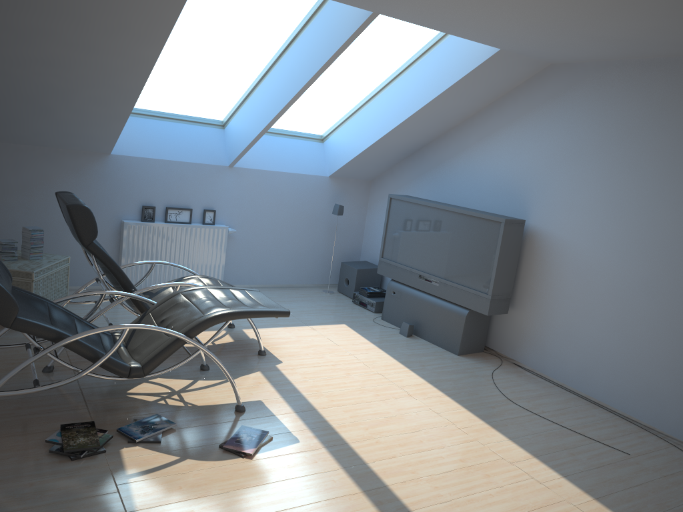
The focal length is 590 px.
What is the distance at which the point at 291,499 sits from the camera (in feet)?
10.5

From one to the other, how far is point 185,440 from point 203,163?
156 inches

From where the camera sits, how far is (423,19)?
4.55 m

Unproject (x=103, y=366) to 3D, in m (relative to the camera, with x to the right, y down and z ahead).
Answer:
(-1.46, 0.68, 3.63)

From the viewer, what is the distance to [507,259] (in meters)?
5.71

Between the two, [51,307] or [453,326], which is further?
[453,326]

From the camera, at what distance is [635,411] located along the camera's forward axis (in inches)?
191

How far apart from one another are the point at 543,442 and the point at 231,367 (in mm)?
2486

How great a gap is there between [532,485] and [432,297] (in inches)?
111

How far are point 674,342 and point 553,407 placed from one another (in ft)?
3.53

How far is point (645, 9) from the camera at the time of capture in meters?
3.52

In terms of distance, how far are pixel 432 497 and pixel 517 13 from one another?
3.16 metres

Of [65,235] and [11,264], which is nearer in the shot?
[11,264]

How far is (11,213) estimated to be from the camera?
5959 millimetres

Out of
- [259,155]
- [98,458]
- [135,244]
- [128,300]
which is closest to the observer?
[98,458]

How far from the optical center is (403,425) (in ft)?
14.0

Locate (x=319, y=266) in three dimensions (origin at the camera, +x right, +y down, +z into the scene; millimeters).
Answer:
(-302, 140, 8001)

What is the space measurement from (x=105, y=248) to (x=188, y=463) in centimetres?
376

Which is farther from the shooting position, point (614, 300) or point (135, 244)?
point (135, 244)

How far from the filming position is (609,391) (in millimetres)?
5068

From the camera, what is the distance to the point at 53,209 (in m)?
6.16

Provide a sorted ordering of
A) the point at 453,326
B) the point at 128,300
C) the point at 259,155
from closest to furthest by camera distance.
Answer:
the point at 128,300
the point at 453,326
the point at 259,155

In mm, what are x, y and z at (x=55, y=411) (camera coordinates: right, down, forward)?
(-1836, 996, 3800)
